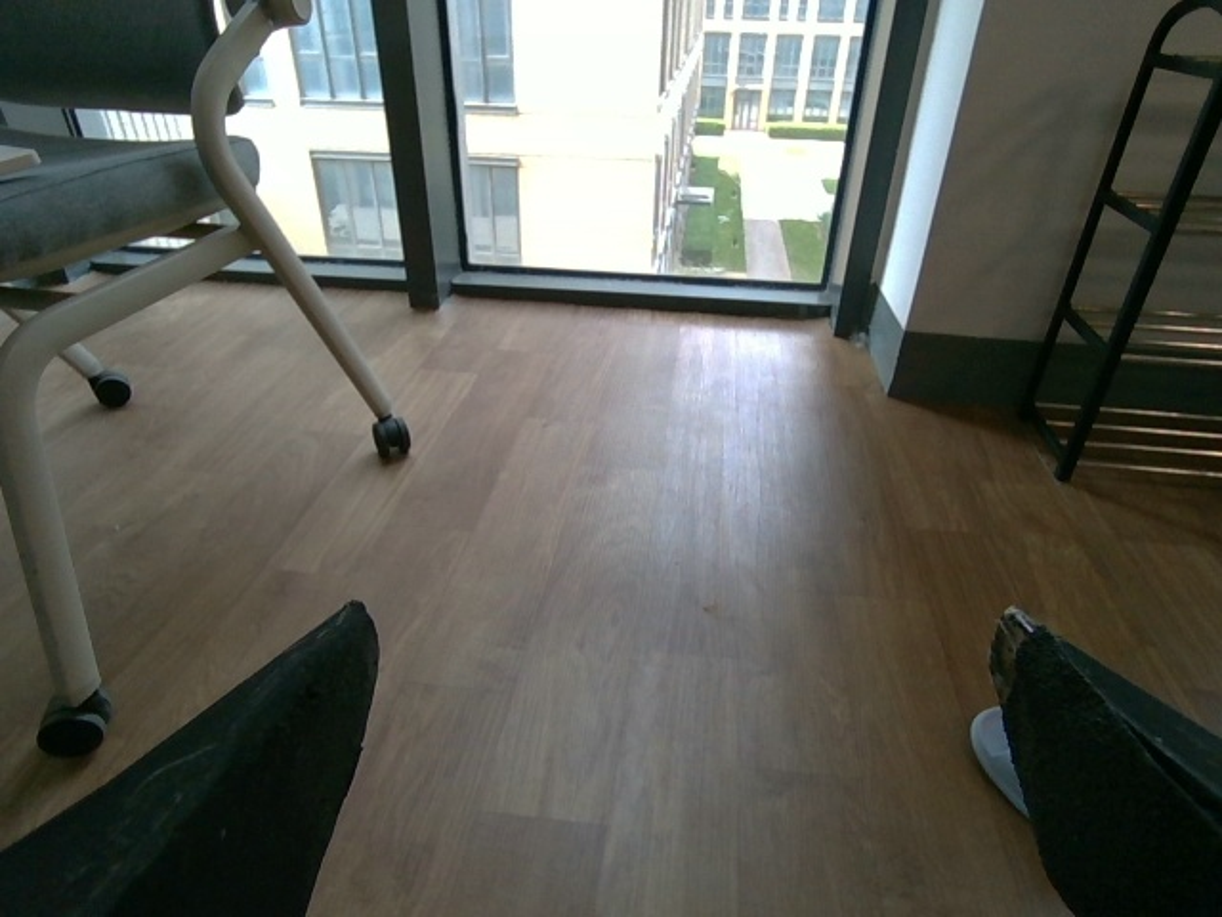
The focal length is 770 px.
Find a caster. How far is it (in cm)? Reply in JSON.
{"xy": [73, 730], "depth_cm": 64.0}
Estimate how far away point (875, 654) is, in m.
0.74
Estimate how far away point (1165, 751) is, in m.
0.07
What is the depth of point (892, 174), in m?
1.27
